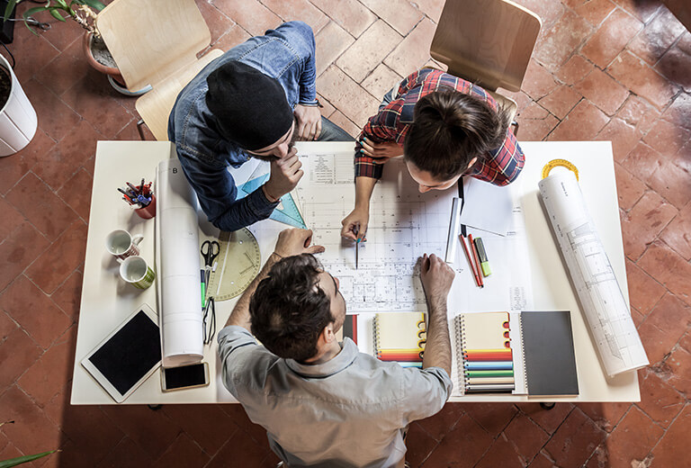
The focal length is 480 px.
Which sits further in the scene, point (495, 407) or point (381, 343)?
point (495, 407)

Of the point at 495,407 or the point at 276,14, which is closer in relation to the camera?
the point at 495,407

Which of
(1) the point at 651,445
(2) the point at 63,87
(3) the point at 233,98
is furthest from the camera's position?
(2) the point at 63,87

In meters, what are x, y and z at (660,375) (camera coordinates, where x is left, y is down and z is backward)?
(-1.69, 0.76, -2.58)

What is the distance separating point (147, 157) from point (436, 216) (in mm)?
1173

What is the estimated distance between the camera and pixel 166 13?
1.99 meters

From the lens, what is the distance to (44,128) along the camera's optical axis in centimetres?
291

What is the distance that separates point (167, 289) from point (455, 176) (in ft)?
3.47

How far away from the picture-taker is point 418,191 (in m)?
1.90

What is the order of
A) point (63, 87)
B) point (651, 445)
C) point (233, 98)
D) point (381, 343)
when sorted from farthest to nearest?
point (63, 87)
point (651, 445)
point (381, 343)
point (233, 98)

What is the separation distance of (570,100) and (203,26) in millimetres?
2178

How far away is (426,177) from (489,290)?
0.51 meters

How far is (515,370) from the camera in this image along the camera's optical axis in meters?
1.70

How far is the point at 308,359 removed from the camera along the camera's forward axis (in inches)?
51.3

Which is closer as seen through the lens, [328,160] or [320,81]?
[328,160]

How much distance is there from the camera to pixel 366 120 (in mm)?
2928

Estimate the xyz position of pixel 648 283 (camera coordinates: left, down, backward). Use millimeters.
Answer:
(-1707, 276, -2711)

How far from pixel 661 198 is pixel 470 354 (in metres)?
1.92

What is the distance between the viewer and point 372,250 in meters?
1.84

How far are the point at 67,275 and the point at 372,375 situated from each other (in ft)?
6.95

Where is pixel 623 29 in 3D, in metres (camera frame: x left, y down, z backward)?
(-1.76, -1.29, -3.03)

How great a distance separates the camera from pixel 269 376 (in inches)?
53.9

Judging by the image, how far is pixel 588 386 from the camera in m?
1.70
